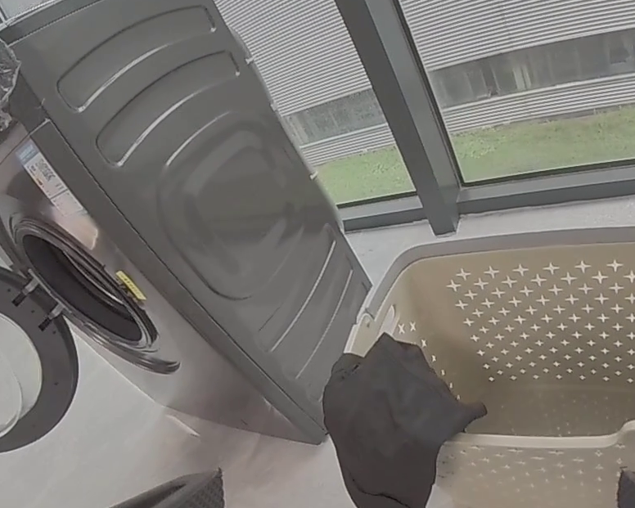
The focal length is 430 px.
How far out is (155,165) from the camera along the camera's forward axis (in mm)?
571

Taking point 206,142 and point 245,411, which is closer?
point 206,142

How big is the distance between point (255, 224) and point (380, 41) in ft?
1.577

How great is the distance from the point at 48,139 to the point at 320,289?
0.530 meters

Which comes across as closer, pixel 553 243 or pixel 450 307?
pixel 553 243

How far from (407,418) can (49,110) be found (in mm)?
510

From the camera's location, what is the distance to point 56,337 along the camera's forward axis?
2.892ft

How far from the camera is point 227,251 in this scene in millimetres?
659

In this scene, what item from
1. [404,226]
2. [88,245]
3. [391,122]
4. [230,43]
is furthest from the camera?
[404,226]

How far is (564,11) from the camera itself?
0.730 meters

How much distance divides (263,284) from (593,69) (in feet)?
2.790

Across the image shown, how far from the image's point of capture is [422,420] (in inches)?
13.47

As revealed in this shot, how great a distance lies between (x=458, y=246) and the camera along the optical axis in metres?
0.526

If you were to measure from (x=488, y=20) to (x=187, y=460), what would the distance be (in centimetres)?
123.5

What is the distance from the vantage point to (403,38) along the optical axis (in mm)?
921

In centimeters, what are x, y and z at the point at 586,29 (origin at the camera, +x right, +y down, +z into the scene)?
(55.6, -49.9, 73.0)

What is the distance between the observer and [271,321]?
721 mm

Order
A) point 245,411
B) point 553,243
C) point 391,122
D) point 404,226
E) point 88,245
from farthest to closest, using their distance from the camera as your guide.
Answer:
point 404,226, point 391,122, point 245,411, point 88,245, point 553,243

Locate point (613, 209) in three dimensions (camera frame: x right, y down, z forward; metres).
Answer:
(0.707, -0.113, 0.863)

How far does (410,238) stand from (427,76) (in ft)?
1.457

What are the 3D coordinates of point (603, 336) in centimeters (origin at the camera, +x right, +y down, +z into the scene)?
(40.3, 12.0, 51.0)

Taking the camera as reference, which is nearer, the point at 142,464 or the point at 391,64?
the point at 391,64

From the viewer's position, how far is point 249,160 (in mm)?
705
